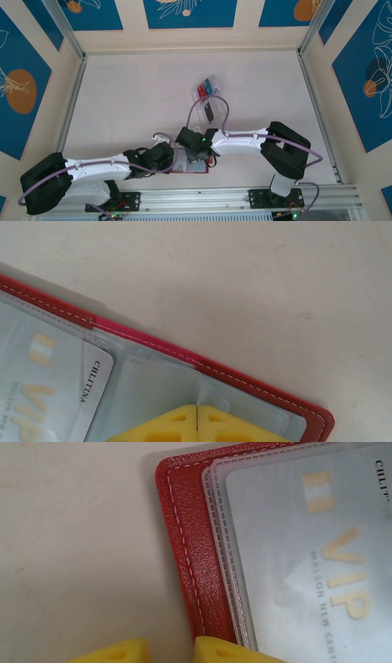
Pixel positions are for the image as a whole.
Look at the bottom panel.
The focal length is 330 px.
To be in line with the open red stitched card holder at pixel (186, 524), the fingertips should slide 0.004 m right.
